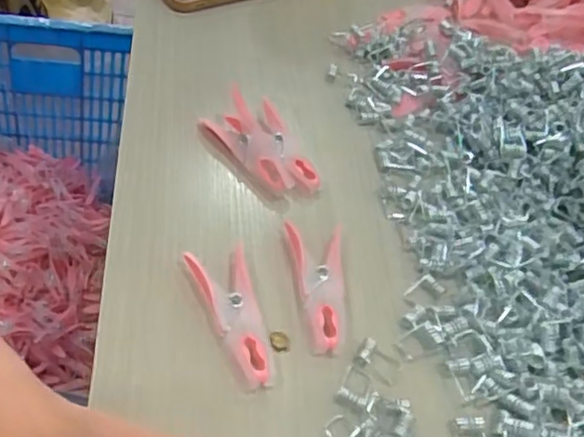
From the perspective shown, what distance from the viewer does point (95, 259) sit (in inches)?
38.22

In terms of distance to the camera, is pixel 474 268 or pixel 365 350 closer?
pixel 365 350

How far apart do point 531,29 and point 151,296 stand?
1.409ft

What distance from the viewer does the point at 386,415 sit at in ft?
1.05

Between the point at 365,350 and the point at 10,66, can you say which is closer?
the point at 365,350

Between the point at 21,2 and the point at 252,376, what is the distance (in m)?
1.17

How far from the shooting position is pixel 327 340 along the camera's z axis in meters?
0.34

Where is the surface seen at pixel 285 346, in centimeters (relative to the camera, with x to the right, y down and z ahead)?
(-0.7, 6.5, 33.3)

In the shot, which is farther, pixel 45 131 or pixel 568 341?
pixel 45 131

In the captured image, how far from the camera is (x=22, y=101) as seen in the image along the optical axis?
3.496 ft

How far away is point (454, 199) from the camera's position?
42.0cm

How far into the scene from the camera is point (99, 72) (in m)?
1.04

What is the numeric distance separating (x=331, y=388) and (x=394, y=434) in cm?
3.5

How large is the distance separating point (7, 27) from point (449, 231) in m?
0.84

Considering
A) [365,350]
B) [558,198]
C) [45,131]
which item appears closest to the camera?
[365,350]

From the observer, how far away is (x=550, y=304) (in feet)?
1.22

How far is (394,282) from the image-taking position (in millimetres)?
373

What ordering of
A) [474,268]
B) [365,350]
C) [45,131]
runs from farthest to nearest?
[45,131] → [474,268] → [365,350]

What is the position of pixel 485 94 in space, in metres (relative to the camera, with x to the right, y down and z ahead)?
(0.137, -0.093, 0.477)

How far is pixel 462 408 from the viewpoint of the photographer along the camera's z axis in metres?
0.34

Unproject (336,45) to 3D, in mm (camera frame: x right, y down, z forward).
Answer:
(33, -144, 510)

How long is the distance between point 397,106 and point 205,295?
8.77 inches
